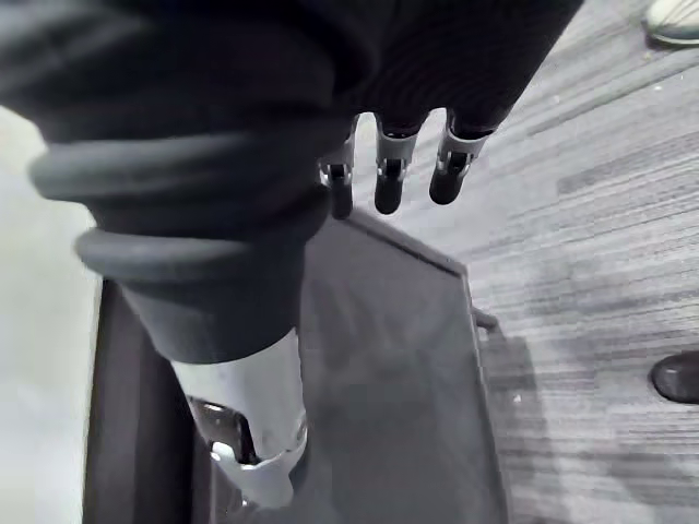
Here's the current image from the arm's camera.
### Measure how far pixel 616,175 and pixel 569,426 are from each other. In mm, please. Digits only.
434

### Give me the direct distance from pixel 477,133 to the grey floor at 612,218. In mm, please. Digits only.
611

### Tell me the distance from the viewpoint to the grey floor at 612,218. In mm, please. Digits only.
558

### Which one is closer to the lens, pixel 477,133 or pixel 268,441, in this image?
pixel 268,441

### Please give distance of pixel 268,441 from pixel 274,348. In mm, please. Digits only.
25

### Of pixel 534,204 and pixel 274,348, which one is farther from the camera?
pixel 534,204

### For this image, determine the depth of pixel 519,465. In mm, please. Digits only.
572

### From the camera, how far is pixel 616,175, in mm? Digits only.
567

